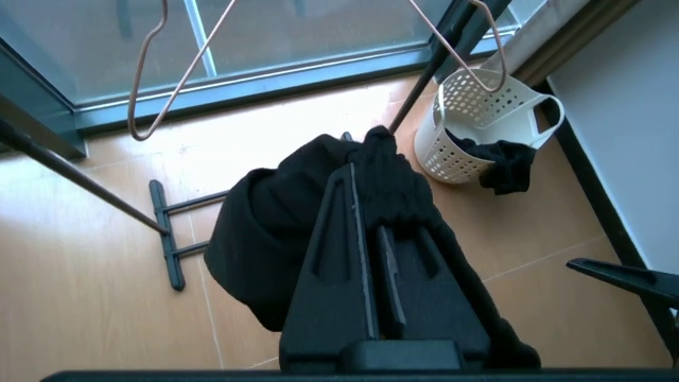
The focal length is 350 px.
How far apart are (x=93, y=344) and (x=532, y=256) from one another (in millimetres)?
1653

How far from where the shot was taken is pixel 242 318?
1.187 meters

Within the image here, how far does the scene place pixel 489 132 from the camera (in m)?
1.496

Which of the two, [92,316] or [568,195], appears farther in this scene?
[568,195]

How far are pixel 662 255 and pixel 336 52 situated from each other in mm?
1565

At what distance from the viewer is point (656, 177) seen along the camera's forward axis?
1.314m

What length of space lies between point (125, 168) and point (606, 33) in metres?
1.925

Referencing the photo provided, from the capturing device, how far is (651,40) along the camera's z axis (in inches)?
47.46

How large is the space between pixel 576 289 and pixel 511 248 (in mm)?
315

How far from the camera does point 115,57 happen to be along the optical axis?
1.137 meters

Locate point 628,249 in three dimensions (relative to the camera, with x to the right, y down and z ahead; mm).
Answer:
(1258, 251, 1467)

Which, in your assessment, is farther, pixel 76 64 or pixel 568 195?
pixel 568 195

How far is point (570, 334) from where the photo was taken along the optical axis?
1354 mm

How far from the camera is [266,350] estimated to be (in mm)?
1168

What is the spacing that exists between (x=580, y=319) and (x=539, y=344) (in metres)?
0.224

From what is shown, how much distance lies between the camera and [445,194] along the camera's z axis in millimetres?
1469

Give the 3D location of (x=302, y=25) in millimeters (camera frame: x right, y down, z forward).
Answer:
(-123, -614, 1278)

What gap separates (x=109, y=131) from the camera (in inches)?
51.73

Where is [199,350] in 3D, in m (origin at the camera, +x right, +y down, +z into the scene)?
(-0.450, 0.527, 1.138)

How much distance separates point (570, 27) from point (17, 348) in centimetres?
210.2
